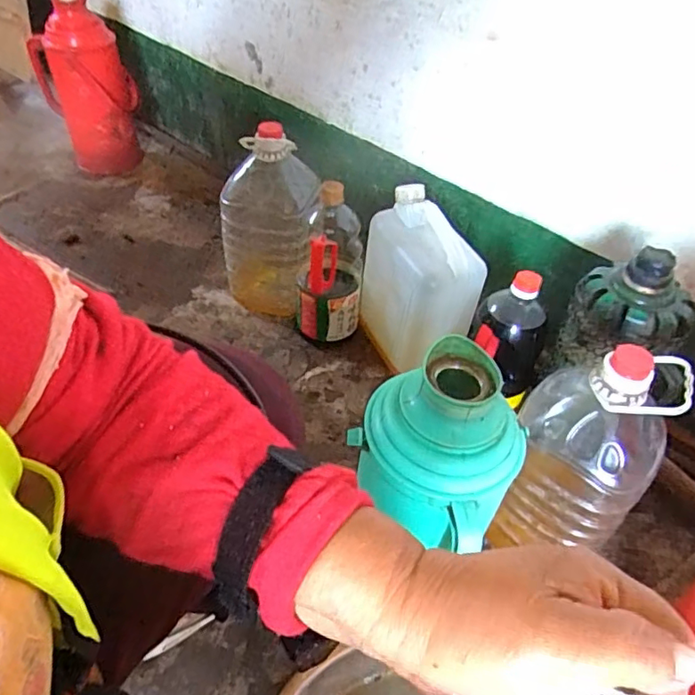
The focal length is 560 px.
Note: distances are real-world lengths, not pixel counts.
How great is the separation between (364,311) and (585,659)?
0.783m

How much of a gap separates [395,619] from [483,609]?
34 millimetres

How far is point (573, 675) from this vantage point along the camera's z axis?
0.613 ft

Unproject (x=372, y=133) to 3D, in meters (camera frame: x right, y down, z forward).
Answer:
(0.046, -0.398, 1.043)

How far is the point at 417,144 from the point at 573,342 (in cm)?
48.4

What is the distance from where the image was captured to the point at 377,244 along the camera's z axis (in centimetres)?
88.5

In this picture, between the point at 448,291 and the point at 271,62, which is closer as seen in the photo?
the point at 448,291

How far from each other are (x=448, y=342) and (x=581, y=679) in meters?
0.341

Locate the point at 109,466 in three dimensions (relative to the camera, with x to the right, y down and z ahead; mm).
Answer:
(-108, 54, 250)

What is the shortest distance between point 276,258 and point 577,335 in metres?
0.502

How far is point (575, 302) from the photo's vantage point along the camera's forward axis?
72.2 cm

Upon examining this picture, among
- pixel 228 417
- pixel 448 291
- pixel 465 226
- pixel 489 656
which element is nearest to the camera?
pixel 489 656

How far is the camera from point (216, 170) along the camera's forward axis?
144.0cm

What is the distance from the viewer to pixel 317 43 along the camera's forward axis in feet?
3.290

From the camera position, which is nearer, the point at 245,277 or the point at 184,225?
the point at 245,277

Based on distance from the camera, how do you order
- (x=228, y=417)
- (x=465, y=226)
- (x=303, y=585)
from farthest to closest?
(x=465, y=226)
(x=228, y=417)
(x=303, y=585)

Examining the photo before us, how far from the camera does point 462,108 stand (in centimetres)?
95.4

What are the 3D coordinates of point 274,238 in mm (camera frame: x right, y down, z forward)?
(-122, -182, 928)

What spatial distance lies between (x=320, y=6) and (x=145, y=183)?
628 millimetres

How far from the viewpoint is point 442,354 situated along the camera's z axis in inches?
20.18

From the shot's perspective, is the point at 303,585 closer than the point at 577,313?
Yes

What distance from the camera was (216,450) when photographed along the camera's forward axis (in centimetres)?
25.0

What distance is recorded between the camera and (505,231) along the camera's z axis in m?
0.955
